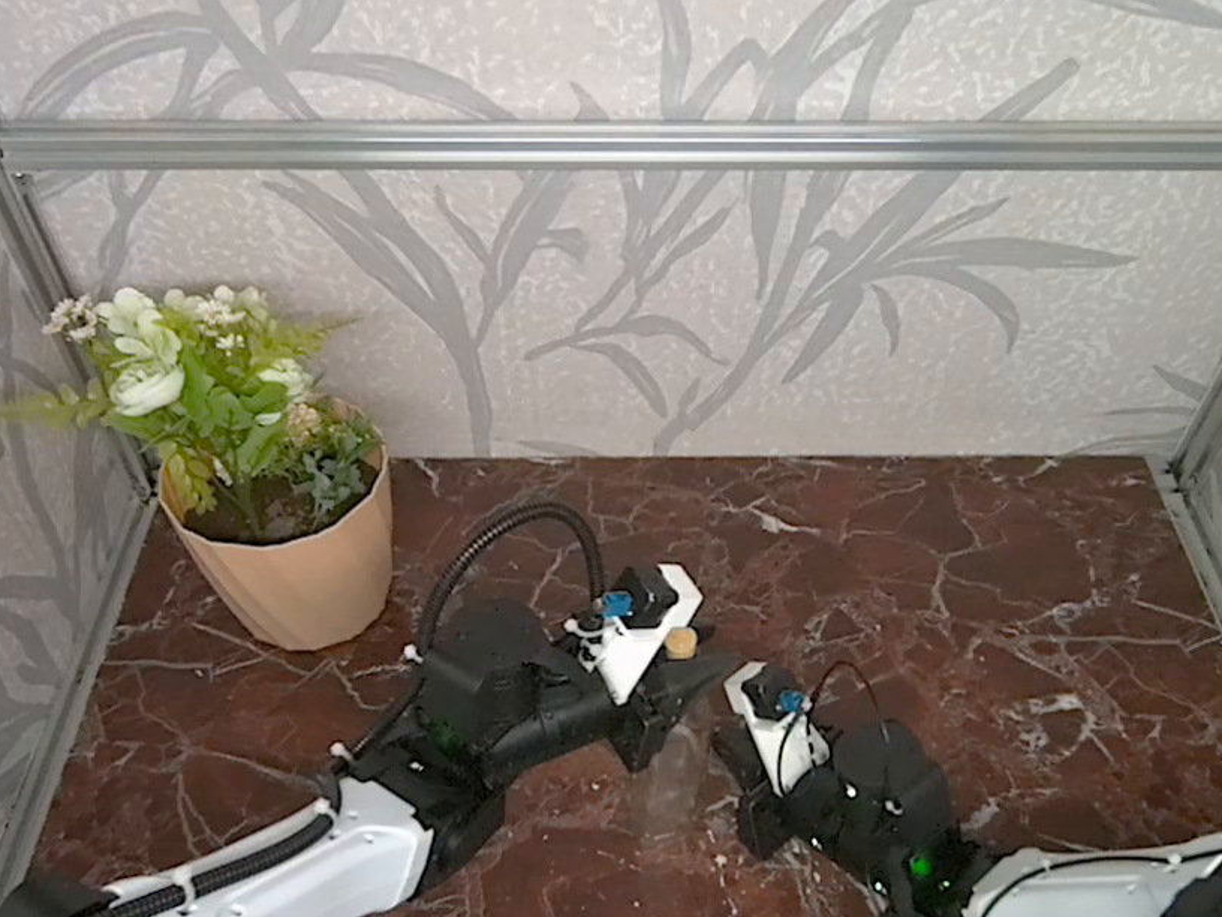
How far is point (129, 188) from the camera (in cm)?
101.2
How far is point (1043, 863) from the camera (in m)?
0.650
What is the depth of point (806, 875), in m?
0.931
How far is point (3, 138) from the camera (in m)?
0.948
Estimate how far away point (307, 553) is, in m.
0.930
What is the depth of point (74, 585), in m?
1.150
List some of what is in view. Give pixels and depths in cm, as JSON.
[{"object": "potted plant in beige pot", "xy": [274, 487], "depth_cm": 98.5}]
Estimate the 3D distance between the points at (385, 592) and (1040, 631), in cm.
65.6
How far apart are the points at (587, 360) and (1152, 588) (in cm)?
62.8
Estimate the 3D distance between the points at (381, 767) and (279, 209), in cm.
61.6
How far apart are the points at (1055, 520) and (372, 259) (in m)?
0.763
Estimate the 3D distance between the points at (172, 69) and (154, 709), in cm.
56.7
